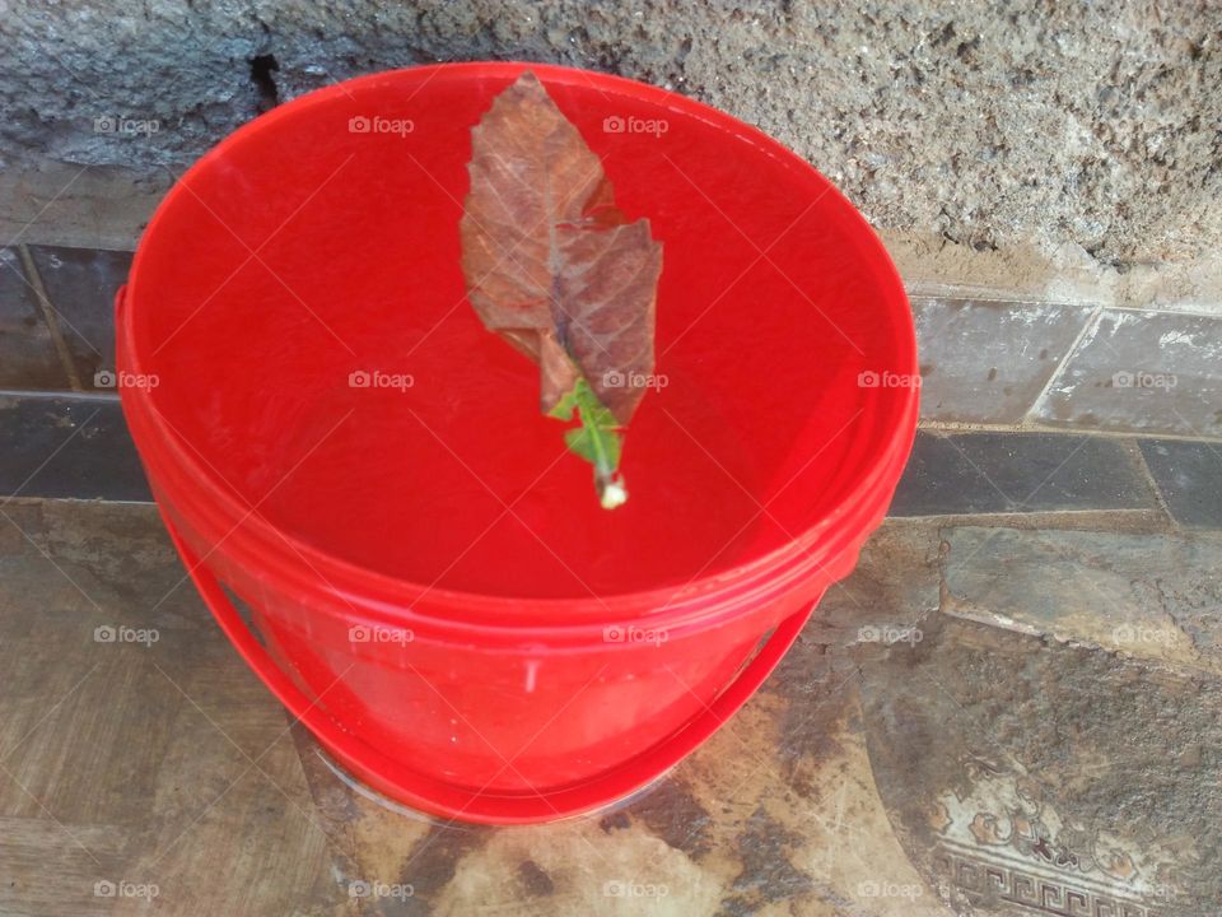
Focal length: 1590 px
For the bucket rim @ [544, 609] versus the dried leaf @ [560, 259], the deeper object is the dried leaf.
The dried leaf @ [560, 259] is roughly 7.4 cm across.
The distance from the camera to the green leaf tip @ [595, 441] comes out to 56.9 cm.
